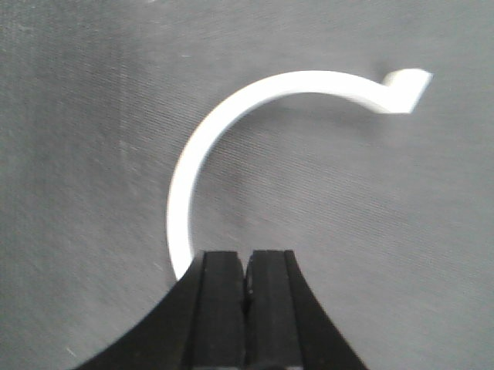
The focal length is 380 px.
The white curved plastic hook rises 22 mm from the work surface.
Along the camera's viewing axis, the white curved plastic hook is 201 mm out.
